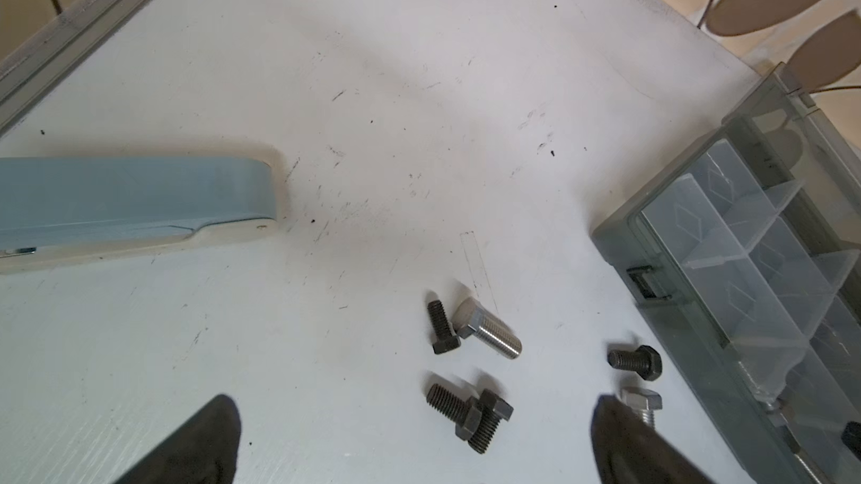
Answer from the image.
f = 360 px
Q: Someone behind the camera has a finger on the silver bolt near 476,322. Should I tell them to slide it left or right to reach the short black bolt near 642,361?
A: right
Q: Cutting the photo along a vertical line between the black hex-head screw near 498,410 and the short black bolt near 642,361, which half, right or left, would the short black bolt near 642,361 end up in?
A: right
Q: If the gripper swept sideways toward the black hex-head screw near 498,410, which of its sides, right or left, would the gripper reach first, as seen from the camera?
A: left
Q: Which of the black hex-head screw near 498,410 or the silver bolt near 476,322 leaves more empty space between itself and the top of the image?
A: the black hex-head screw
